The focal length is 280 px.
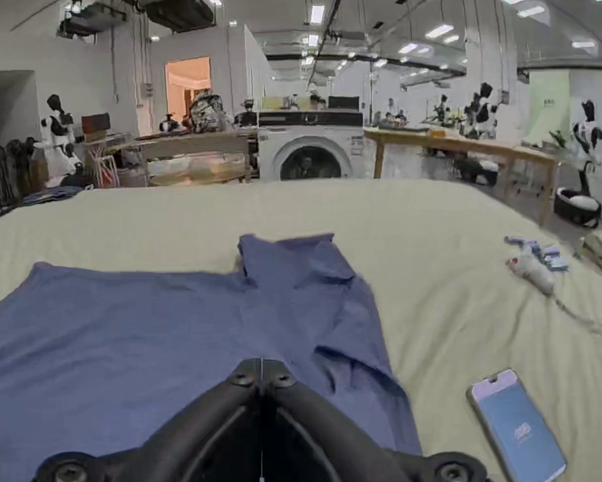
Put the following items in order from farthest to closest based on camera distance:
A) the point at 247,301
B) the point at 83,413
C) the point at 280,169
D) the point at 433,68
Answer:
1. the point at 433,68
2. the point at 280,169
3. the point at 247,301
4. the point at 83,413

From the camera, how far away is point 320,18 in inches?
221.97

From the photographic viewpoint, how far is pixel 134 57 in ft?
14.49

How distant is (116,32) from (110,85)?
130.3 centimetres

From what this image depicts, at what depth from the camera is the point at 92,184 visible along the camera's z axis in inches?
123.63

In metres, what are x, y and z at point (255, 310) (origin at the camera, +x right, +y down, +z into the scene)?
(-0.061, 0.096, 0.368)

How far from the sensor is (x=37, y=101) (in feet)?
9.29

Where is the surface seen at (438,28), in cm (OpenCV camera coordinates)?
(393.2, -558.8, 548.8)

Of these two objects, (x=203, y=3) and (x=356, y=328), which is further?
(x=203, y=3)

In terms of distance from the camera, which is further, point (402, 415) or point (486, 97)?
point (486, 97)

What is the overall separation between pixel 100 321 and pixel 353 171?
146.1cm

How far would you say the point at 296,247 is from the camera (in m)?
0.49

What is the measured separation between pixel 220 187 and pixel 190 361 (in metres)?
0.81

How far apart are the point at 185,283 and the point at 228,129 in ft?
4.91

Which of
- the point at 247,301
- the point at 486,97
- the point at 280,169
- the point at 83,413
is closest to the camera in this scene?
the point at 83,413

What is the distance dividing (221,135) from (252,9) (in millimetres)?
8153

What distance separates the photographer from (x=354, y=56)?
23.571ft

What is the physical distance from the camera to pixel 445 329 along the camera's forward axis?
33.5 cm

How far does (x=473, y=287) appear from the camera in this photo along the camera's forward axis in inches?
16.37

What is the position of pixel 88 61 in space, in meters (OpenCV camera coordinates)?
(-4.298, -3.865, 3.788)

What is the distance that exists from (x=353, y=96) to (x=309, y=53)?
6.234ft

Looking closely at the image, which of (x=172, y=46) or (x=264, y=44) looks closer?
(x=172, y=46)

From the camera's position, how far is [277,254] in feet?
1.51
